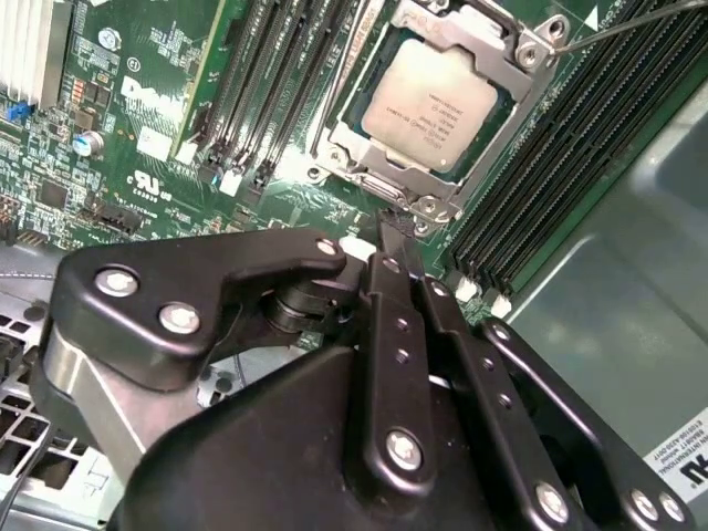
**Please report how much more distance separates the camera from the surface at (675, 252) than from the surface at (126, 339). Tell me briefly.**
by 8.8 centimetres

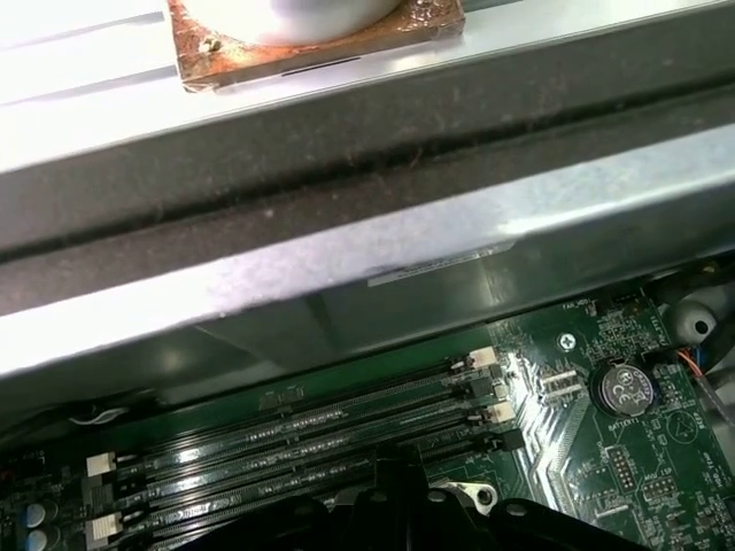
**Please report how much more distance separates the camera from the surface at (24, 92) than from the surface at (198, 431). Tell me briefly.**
by 6.9 centimetres

